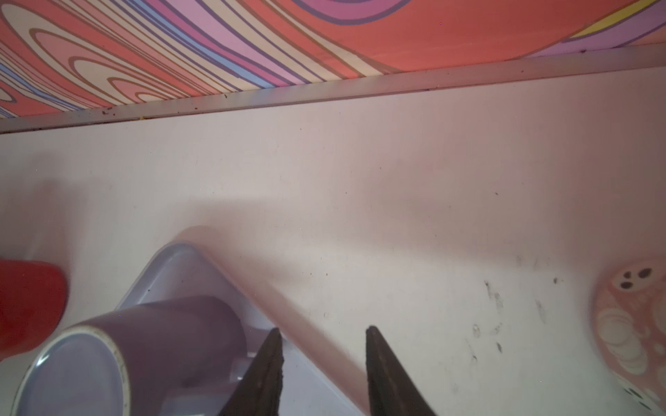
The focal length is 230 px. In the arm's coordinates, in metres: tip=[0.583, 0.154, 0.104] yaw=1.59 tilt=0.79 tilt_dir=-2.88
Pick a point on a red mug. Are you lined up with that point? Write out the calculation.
Red mug: pixel (45, 289)
Going straight down, the gripper lands at: (344, 313)
Error right in the image ≈ -0.284 m
Error up in the image ≈ 0.017 m
Image right, in the arm's axes = (cos(yaw), sin(yaw)) = (cos(1.59), sin(1.59)) = (-0.019, 1.000)
Image up, in the arm's axes = (-sin(yaw), cos(yaw)) = (-1.000, -0.019)
Move = error right × image right + error up × image up = -0.284 × (-0.019, 1.000) + 0.017 × (-1.000, -0.019) = (-0.012, -0.284) m
Goal = tip + move = (0.583, 0.154) + (-0.012, -0.284) = (0.571, -0.130) m
Distance to move = √((-0.012)² + (-0.284)²) = 0.284 m
Lined up (within 0.02 m)? 0.284 ≥ 0.02, so no
